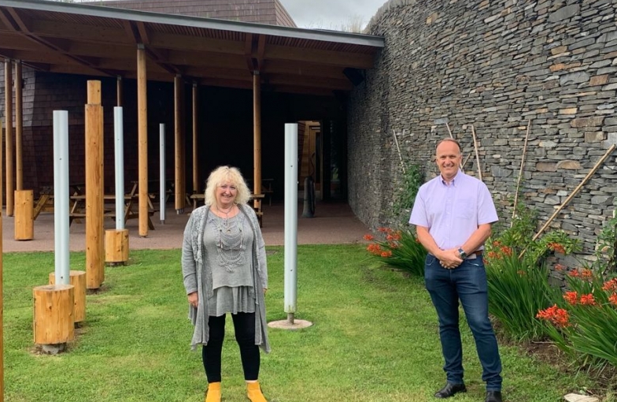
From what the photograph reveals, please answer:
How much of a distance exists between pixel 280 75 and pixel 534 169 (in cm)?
959

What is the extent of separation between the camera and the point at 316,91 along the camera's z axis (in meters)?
17.1

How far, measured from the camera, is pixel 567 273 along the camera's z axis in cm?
521

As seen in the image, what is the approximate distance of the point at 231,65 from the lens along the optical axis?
12330mm

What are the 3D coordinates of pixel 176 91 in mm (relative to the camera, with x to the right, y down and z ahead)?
(-2852, -2358, 13735)

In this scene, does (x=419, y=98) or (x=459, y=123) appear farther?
(x=419, y=98)

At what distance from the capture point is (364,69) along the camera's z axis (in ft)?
41.7

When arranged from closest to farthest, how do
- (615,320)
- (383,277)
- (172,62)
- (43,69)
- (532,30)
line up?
(615,320) → (532,30) → (383,277) → (172,62) → (43,69)

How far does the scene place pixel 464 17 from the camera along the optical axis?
7488 millimetres

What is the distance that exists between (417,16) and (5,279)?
252 inches

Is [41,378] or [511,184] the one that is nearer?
[41,378]

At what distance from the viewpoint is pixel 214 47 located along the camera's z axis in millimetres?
11142

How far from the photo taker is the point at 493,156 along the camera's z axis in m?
6.75

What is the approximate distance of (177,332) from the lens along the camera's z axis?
16.5 feet

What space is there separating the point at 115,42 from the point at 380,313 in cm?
743

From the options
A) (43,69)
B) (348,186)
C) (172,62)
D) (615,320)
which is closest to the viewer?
(615,320)

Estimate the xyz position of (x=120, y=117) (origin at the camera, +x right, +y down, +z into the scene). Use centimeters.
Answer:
(-237, -105, 798)

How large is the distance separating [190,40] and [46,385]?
8.20 meters

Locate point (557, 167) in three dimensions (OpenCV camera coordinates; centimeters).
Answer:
(218, -29, 558)

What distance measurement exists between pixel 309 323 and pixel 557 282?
2.13 meters

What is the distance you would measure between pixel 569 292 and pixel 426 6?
5702 millimetres

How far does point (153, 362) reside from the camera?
427 centimetres

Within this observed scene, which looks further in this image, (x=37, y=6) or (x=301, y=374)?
(x=37, y=6)
